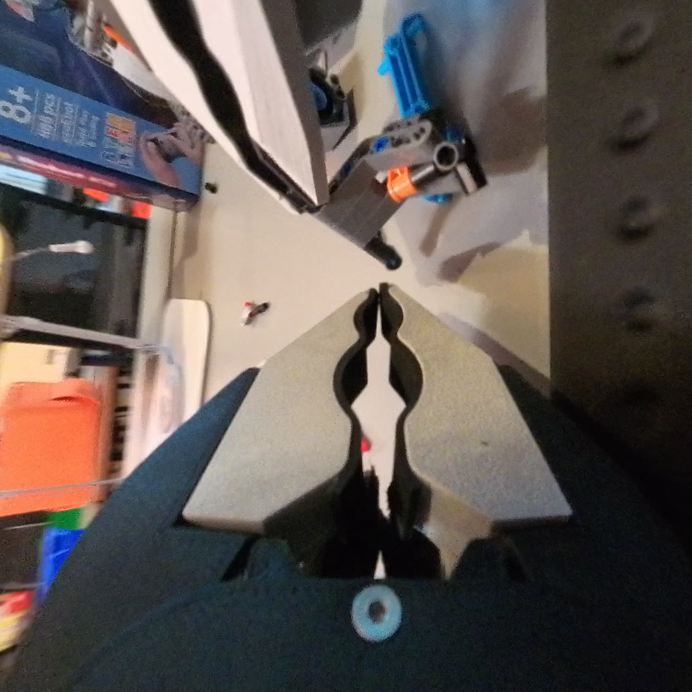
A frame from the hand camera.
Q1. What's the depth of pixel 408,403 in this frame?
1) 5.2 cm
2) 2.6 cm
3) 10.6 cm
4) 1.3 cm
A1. 3) 10.6 cm

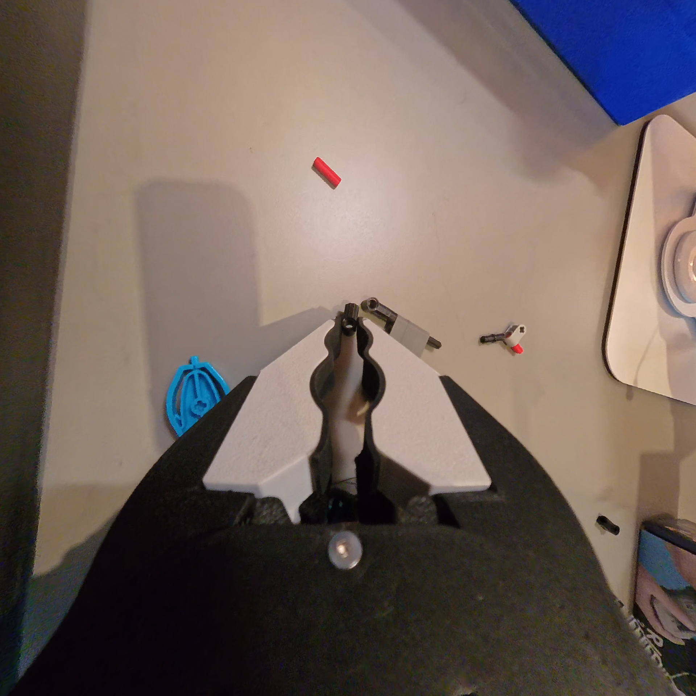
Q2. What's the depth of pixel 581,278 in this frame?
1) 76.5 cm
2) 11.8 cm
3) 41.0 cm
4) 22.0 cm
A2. 4) 22.0 cm

